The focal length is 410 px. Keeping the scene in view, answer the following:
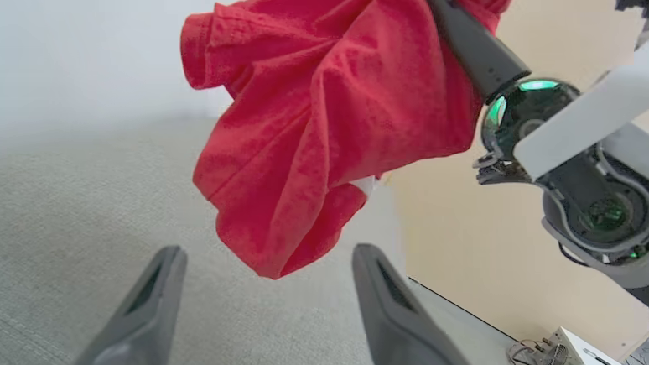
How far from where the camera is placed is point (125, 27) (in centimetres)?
66.6

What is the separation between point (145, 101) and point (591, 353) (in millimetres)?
2201

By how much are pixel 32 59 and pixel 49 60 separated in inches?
1.22

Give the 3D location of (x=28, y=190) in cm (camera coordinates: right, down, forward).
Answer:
(-27.5, 0.6, 34.3)

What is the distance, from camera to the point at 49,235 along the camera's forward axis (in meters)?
0.313

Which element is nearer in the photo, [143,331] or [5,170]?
[143,331]

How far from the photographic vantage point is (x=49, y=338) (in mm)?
255

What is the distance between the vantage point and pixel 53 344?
9.96 inches

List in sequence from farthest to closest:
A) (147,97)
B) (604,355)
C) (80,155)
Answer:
(604,355) > (147,97) > (80,155)

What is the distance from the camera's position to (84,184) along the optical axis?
393mm

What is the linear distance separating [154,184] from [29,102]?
268 mm

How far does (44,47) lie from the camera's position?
52.4 centimetres

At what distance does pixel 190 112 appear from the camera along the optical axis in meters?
1.100

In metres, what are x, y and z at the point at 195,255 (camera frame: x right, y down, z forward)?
(-0.127, 0.072, 0.387)

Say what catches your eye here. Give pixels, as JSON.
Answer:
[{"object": "clothing", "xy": [325, 97]}]

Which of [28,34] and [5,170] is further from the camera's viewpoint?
[28,34]

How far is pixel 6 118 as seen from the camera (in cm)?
51.6

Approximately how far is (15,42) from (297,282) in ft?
1.515
